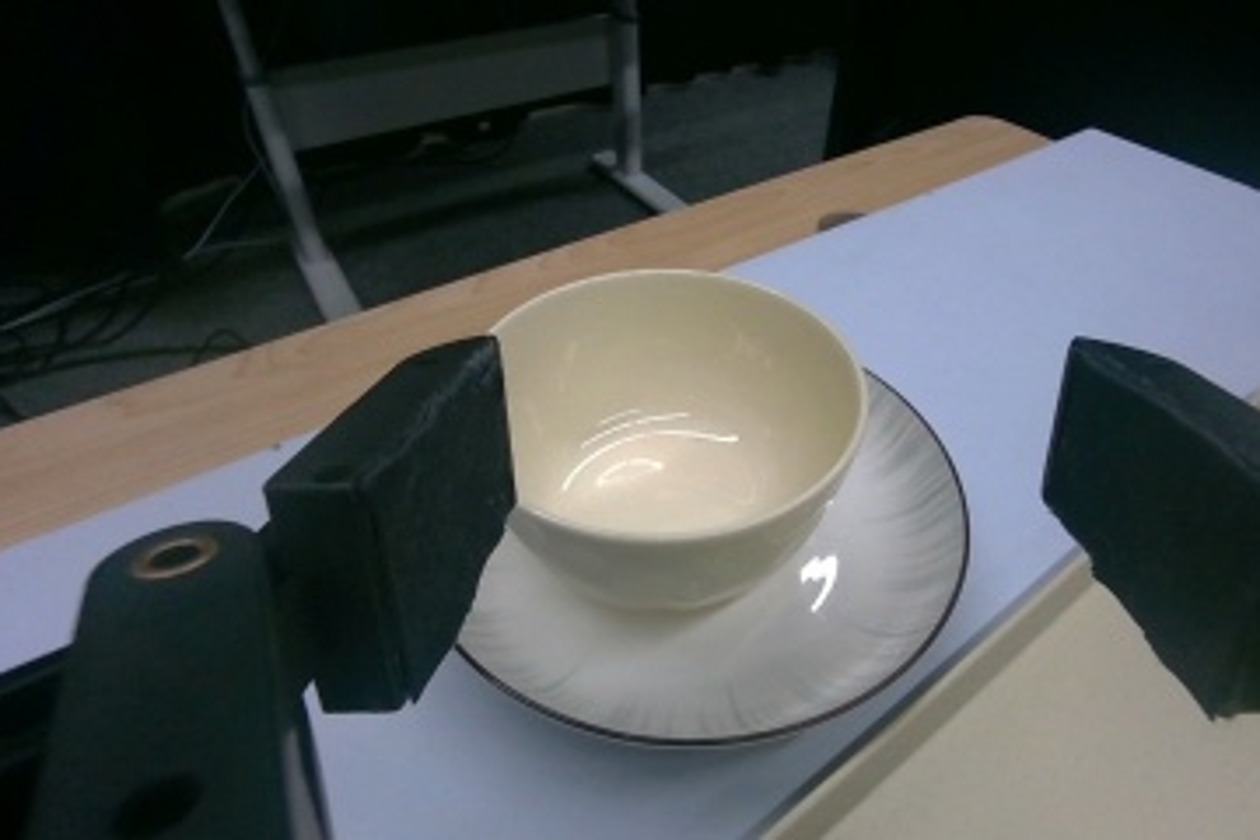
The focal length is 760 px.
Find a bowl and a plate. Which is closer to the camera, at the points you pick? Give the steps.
Bowl: at (684, 383), depth ≈ 29.0 cm
Plate: at (736, 673), depth ≈ 22.6 cm
Depths: 22.6 < 29.0
Closer to the camera: plate
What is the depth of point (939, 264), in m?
0.424
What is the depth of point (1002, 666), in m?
0.237
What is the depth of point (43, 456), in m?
0.311
